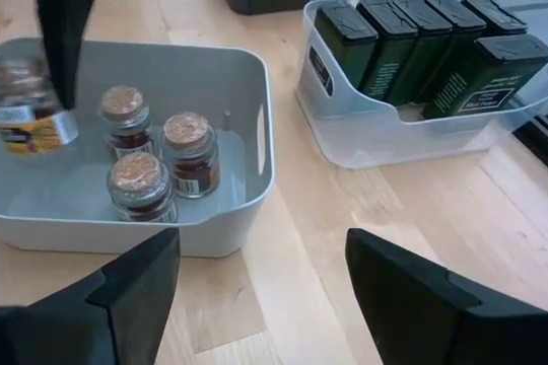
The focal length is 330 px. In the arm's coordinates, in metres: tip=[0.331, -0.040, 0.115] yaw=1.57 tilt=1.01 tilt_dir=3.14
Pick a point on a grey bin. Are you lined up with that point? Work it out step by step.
Grey bin: at (40, 202)
Going straight down, the gripper lands at: (248, 330)
Offset right in the picture ~ -0.159 m
Offset up in the picture ~ 0.089 m
Picture right, in the arm's axes = (cos(yaw), sin(yaw)) = (cos(1.57), sin(1.57)) = (0.001, 1.000)
Picture up, in the arm's axes = (-sin(yaw), cos(yaw)) = (-1.000, 0.001)
Move = offset right * picture right + offset up * picture up = -0.159 * (0.001, 1.000) + 0.089 * (-1.000, 0.001) = (-0.089, -0.159) m
New position = tip + move = (0.331, -0.040) + (-0.089, -0.159) = (0.242, -0.199) m
Distance to move = sqrt((-0.089)**2 + (-0.159)**2) = 0.182 m
Lined up (within 0.02 m)? 0.182 >= 0.02, so no
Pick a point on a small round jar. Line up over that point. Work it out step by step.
Small round jar: at (139, 186)
Going straight down, the gripper lands at: (248, 330)
Offset right in the picture ~ -0.066 m
Offset up in the picture ~ 0.066 m
Picture right, in the arm's axes = (cos(yaw), sin(yaw)) = (cos(1.57), sin(1.57)) = (0.001, 1.000)
Picture up, in the arm's axes = (-sin(yaw), cos(yaw)) = (-1.000, 0.001)
Move = offset right * picture right + offset up * picture up = -0.066 * (0.001, 1.000) + 0.066 * (-1.000, 0.001) = (-0.066, -0.066) m
New position = tip + move = (0.331, -0.040) + (-0.066, -0.066) = (0.265, -0.106) m
Distance to move = sqrt((-0.066)**2 + (-0.066)**2) = 0.093 m
Lined up already (within 0.02 m)? 0.093 >= 0.02, so no
